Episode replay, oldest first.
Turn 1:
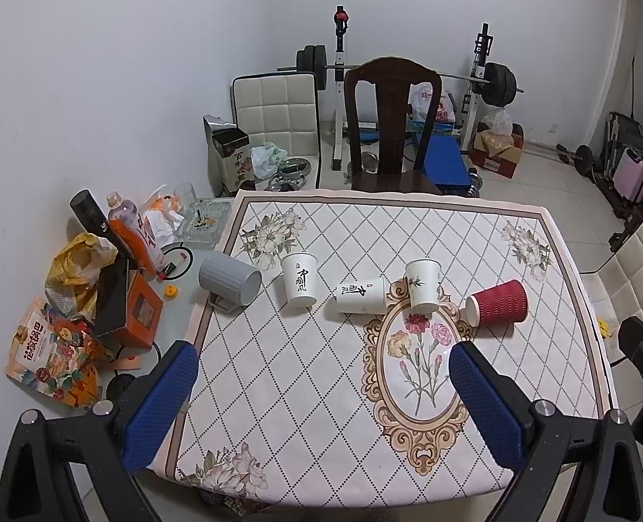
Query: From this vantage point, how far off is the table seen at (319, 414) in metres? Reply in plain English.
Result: Looking through the camera, the table seen at (319, 414) is about 0.462 meters away.
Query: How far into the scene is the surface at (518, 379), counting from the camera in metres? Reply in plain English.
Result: In this image, the depth of the surface at (518, 379) is roughly 0.464 meters.
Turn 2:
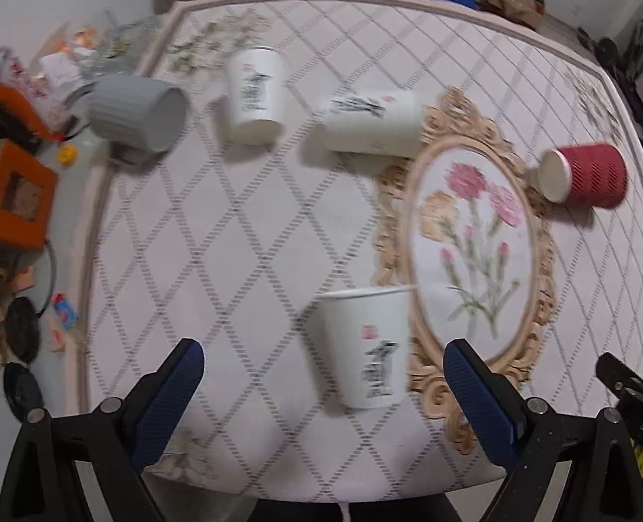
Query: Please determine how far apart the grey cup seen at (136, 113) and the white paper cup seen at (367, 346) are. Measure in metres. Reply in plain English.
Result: The grey cup seen at (136, 113) and the white paper cup seen at (367, 346) are 0.295 meters apart.
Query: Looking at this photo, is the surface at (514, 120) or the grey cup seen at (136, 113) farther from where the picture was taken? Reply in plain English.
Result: Comparing the surface at (514, 120) with the grey cup seen at (136, 113), the object at greater depth is the surface at (514, 120).
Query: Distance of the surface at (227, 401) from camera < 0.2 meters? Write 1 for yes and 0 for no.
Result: 0
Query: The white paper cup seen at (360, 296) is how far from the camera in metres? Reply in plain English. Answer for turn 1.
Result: Relative to the camera, the white paper cup seen at (360, 296) sits at a depth of 0.534 meters.
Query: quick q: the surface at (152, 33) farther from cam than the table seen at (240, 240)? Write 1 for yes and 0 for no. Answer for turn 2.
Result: 1
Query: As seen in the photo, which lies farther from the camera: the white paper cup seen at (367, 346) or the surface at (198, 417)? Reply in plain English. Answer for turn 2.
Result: Of the white paper cup seen at (367, 346) and the surface at (198, 417), the one with the larger depth is the surface at (198, 417).
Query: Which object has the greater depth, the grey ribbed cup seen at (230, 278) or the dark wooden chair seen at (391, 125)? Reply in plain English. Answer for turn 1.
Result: For the grey ribbed cup seen at (230, 278) versus the dark wooden chair seen at (391, 125), the deeper object is the dark wooden chair.
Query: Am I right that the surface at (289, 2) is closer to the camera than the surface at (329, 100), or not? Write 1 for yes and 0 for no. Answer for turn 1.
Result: 1
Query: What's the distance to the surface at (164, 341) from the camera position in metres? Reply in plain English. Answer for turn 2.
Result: In camera coordinates, the surface at (164, 341) has a depth of 0.263 meters.
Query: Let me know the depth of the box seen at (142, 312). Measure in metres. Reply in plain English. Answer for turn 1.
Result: The estimated depth of the box seen at (142, 312) from the camera is 0.524 meters.
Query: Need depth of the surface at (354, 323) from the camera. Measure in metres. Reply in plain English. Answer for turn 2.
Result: Along the camera's viewing axis, the surface at (354, 323) is 0.205 meters out.
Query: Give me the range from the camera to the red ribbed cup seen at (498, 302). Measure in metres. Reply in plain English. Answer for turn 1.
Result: Seen from the camera, the red ribbed cup seen at (498, 302) lies at a depth of 0.494 meters.
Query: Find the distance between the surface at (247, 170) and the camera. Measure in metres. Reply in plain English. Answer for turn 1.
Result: The surface at (247, 170) is at a depth of 1.198 meters.
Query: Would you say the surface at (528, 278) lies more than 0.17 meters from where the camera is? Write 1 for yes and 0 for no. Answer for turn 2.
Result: 1
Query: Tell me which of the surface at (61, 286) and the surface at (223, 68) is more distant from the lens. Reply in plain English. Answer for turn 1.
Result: Comparing the surface at (223, 68) and the surface at (61, 286), the more distant object is the surface at (223, 68).
